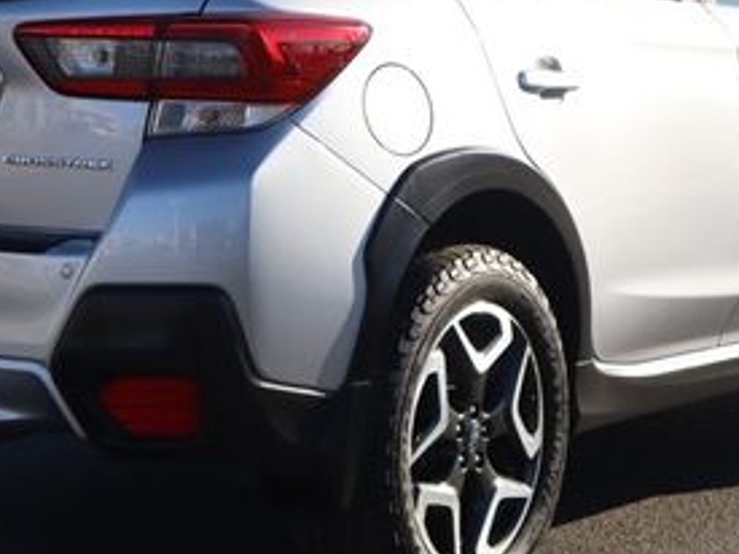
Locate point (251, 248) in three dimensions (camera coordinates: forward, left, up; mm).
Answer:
(4940, 218, 52)

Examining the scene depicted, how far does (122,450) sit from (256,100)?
70cm

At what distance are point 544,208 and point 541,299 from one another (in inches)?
7.5

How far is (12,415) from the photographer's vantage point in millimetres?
5026

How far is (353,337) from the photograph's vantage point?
511cm

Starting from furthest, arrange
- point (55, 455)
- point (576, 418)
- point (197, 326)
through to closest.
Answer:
1. point (55, 455)
2. point (576, 418)
3. point (197, 326)

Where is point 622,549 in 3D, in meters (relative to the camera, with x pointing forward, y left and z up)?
(6.17, -0.58, -0.62)

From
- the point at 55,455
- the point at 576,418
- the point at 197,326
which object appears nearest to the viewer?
the point at 197,326

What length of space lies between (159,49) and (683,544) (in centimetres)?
196

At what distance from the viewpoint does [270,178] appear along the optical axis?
495 centimetres

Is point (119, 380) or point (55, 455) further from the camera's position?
point (55, 455)

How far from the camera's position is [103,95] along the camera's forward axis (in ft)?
16.4

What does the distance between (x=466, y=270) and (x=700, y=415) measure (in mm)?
2636

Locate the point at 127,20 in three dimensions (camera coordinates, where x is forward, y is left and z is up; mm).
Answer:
(4997, 454, 481)

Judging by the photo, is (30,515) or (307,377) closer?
(307,377)

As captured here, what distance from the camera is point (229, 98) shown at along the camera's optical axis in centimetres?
499

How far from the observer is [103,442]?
16.4ft

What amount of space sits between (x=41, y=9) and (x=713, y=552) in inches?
83.3

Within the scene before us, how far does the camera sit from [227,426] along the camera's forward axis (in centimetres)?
498

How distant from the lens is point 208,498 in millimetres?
6614

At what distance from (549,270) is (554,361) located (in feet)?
0.75

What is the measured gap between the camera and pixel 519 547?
5.64m

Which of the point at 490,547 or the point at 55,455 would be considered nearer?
the point at 490,547
